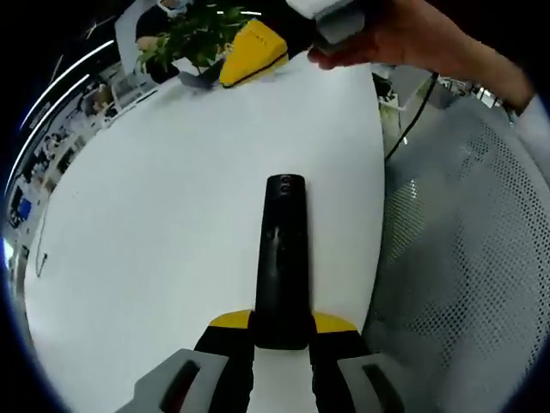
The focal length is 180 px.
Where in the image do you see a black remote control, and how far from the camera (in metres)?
(282, 258), 0.113 metres

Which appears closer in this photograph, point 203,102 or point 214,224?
point 214,224

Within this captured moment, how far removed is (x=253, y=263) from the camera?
0.14 meters

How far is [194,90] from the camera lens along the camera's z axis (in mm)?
403

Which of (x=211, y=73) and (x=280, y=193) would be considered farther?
(x=211, y=73)

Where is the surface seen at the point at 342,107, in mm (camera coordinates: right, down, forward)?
(114, -225, 293)

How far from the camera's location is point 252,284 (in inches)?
5.35

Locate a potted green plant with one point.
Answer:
(193,34)

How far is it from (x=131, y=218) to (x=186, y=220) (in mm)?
95

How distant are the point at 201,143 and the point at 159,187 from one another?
92 millimetres

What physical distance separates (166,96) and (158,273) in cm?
64.8

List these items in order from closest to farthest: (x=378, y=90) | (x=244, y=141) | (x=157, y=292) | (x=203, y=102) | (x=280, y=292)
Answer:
(x=280, y=292) < (x=157, y=292) < (x=244, y=141) < (x=203, y=102) < (x=378, y=90)

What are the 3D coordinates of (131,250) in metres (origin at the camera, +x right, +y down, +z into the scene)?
(-0.172, 0.033, 0.148)

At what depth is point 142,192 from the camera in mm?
191

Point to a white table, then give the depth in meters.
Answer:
(155, 241), 0.155 meters

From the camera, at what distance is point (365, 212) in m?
0.17

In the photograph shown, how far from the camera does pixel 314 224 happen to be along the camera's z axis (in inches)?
6.41

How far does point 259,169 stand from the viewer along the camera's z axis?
0.657 feet

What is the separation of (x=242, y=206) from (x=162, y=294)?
116 mm

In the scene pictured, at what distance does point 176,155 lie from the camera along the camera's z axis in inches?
8.86
